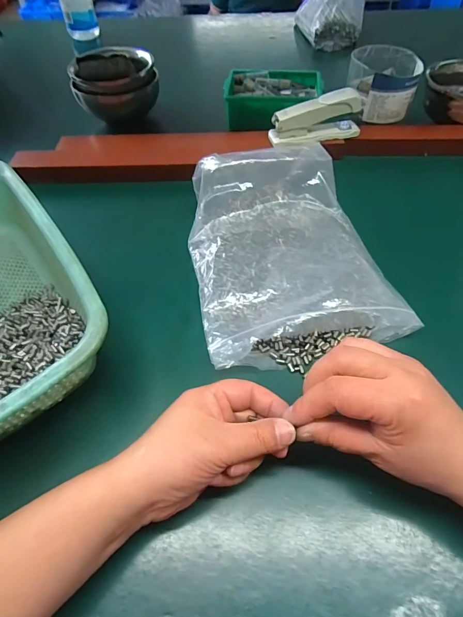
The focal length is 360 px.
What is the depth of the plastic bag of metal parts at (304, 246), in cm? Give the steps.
Edges: (201, 320), (420, 320)
Real span ≈ 22.3 cm
Span in pixels = 420 - 201 = 219 px
Depth = focal length · real span / span in pixels = 360 · 22.3 / 219 = 36.7 cm
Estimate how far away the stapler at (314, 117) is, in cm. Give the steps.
Edges: (271, 119), (362, 109)
Real span ≈ 12.2 cm
Span in pixels = √((362 - 271)² + (119 - 109)²) = 92 px
Depth = focal length · real span / span in pixels = 360 · 12.2 / 92 = 47.7 cm
